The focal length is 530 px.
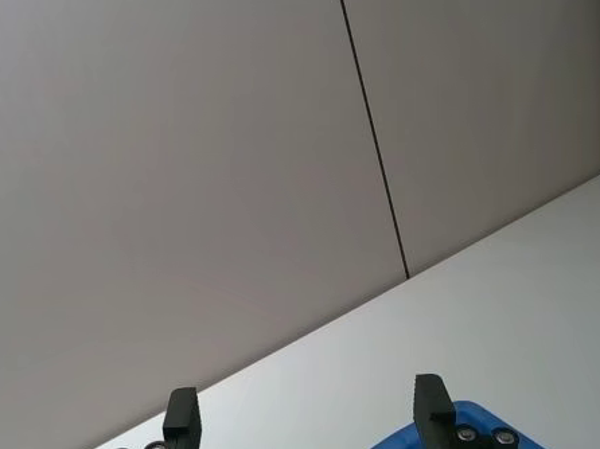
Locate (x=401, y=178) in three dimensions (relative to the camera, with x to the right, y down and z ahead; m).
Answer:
(0.120, -0.055, 0.634)

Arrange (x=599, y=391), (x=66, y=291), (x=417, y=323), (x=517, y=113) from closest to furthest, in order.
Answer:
(x=599, y=391), (x=66, y=291), (x=417, y=323), (x=517, y=113)

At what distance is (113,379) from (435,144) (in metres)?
0.448

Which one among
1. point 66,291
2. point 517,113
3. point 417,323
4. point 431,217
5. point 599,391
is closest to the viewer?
point 599,391

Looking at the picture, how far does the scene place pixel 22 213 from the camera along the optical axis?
436 millimetres

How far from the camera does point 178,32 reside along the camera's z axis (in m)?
0.479

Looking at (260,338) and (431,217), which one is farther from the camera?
(431,217)

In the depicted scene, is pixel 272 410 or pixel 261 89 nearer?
pixel 272 410

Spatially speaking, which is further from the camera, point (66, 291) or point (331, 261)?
point (331, 261)

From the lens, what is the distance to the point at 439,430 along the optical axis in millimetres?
163

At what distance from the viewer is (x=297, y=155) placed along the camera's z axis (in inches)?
22.02

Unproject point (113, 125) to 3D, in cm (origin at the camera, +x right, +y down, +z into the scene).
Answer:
(-16.6, -8.8, 46.3)

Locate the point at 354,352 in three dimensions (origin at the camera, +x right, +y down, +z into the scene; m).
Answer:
(0.055, 0.131, 0.545)

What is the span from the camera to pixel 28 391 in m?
0.460

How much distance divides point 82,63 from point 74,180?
10.1cm

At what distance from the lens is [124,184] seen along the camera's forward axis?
0.475 m

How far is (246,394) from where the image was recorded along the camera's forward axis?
1.724 ft

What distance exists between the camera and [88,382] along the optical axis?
19.12 inches

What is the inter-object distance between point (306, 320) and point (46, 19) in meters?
0.392

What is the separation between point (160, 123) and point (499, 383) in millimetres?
375

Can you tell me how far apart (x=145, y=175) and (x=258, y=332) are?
0.682ft

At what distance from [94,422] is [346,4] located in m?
0.492

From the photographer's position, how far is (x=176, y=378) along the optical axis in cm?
53.1
